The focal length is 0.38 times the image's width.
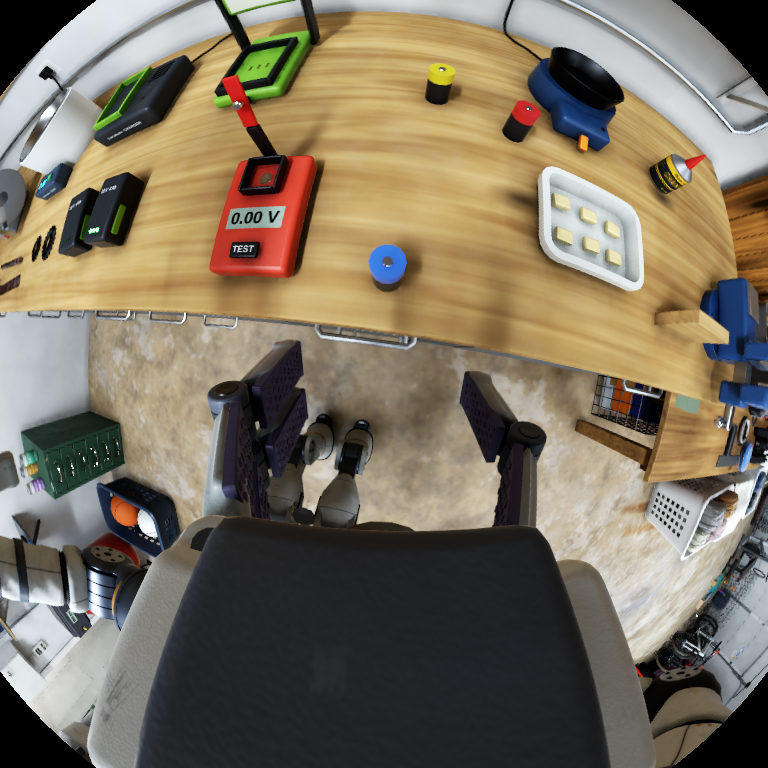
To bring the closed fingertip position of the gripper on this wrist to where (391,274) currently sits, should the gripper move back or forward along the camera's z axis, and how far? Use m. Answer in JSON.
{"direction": "forward", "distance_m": 0.104}

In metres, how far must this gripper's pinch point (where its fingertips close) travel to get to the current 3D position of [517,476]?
0.072

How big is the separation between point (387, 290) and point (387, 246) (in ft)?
0.192

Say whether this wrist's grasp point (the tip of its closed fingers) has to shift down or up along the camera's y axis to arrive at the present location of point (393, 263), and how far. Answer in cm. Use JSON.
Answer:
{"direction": "up", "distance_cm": 11.0}

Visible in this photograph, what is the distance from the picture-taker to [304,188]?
25.5cm

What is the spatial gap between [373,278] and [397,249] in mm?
40

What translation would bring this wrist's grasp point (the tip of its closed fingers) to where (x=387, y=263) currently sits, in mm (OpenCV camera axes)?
(4, -109, 101)

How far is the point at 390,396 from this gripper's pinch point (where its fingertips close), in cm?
109.0

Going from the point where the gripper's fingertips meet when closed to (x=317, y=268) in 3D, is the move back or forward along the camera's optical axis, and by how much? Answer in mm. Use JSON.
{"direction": "forward", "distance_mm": 159}

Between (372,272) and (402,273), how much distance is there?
0.086ft

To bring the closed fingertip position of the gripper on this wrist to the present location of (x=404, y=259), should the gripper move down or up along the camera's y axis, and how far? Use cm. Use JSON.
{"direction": "up", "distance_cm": 11.4}

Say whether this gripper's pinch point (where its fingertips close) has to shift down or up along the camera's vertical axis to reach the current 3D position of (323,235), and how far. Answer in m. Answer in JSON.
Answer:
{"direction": "up", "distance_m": 0.171}

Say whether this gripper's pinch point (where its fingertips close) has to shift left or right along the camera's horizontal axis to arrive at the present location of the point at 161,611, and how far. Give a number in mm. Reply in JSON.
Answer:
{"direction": "left", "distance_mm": 32}

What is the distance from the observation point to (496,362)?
119.7 cm

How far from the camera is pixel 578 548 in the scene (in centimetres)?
133.5

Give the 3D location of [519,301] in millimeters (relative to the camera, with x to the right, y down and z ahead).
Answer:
(153, -93, 293)

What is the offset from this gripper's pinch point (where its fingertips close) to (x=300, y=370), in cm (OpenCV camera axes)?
(-4.0, -1.3, 0.2)

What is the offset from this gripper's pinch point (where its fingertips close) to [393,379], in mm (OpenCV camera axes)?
(40, -25, 1079)

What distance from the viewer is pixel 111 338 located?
1.197m

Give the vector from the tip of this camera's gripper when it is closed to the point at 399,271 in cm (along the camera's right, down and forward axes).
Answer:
(1.4, -10.3, 10.3)
